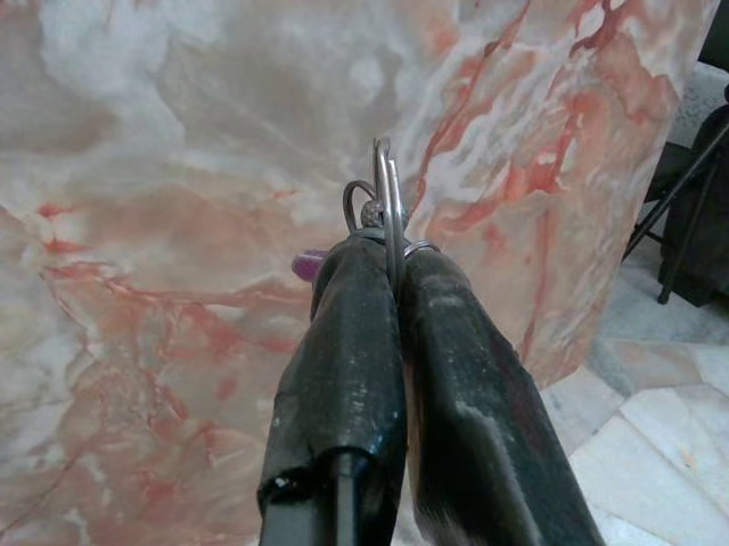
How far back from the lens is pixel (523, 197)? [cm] 45.5
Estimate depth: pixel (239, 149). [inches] 11.5
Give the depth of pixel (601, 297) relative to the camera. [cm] 66.9
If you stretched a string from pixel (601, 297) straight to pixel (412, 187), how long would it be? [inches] 17.3
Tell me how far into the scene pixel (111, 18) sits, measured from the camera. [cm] 22.6
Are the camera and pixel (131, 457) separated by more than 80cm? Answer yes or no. no
